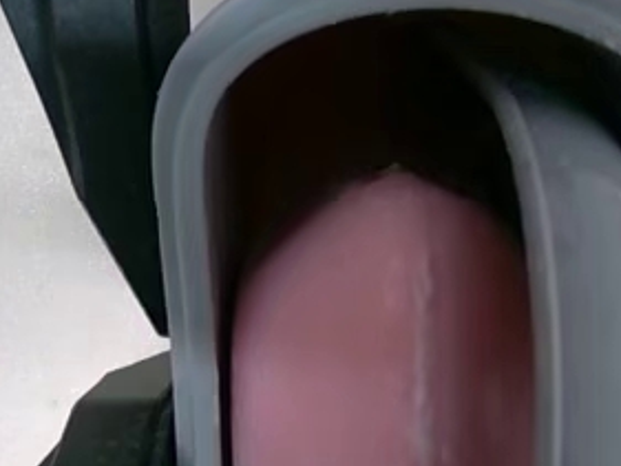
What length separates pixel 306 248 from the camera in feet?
0.204

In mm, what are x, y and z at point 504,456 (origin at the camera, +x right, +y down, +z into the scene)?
(13, 15, 58)

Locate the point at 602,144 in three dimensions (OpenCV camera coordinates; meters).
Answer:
(0.021, -0.006, 0.063)

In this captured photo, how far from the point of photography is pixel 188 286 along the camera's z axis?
63 mm

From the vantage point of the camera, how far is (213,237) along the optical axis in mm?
64

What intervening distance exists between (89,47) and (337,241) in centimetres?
2.5

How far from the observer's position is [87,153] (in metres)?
0.069

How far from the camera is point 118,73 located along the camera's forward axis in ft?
0.223

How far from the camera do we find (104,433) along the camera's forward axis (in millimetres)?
67

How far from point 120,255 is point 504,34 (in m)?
0.035

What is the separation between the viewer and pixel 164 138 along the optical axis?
62 millimetres

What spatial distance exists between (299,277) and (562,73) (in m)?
0.026

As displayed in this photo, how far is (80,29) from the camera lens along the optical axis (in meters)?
0.068

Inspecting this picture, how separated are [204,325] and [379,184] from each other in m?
0.016

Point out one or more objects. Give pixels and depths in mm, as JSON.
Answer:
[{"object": "soap", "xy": [401, 464], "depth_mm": 57}]
